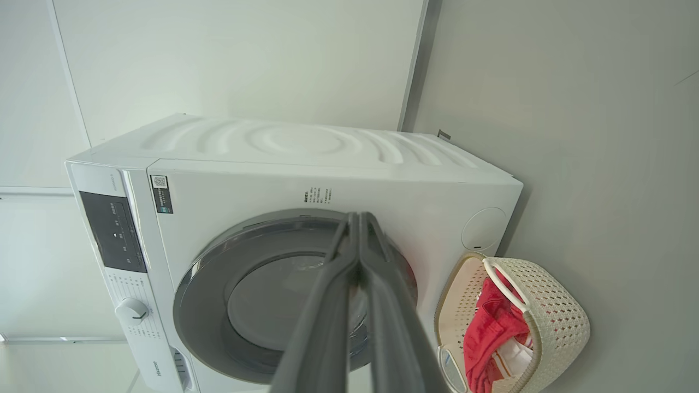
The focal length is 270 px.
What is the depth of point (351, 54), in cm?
87.8
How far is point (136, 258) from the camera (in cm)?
40.2
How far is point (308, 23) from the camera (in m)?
0.818
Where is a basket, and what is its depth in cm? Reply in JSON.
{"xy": [554, 314], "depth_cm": 36.1}
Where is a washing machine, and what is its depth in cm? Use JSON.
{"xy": [176, 182], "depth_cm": 35.9}
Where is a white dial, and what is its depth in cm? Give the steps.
Location: (132, 310)
Opposite edges: (121, 301), (141, 321)
Size in pixels = √((141 − 121)² + (321 − 301)²) = 28 px
Actual size ≈ 4.8 cm
Depth = focal length × actual size / size in pixels = 270 × 4.8 / 28 = 46.3 cm
